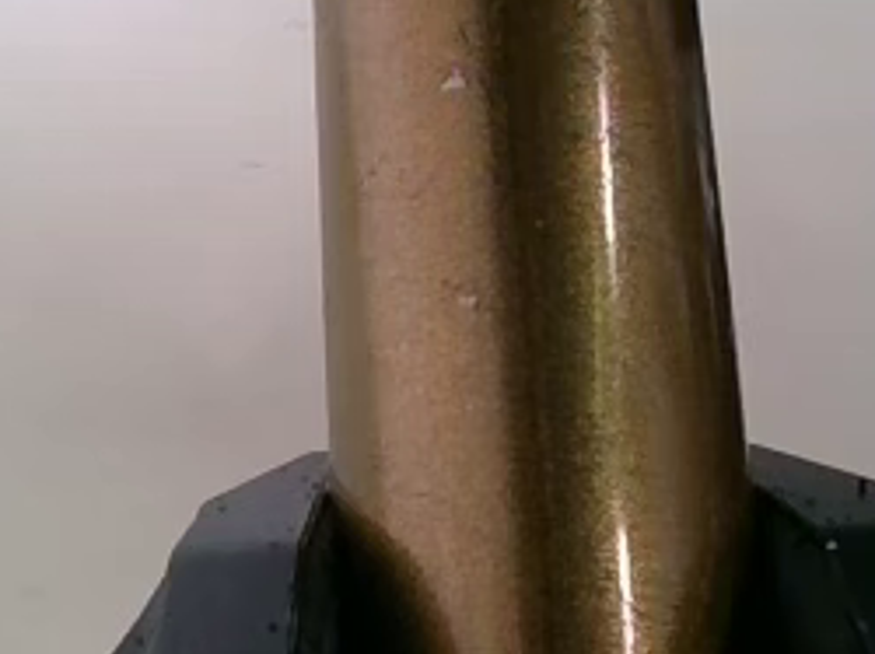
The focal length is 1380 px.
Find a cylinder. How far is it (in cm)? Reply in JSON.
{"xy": [530, 368], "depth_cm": 8.0}
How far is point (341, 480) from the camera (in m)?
0.087
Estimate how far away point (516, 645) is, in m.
0.075
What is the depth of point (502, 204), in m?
0.084
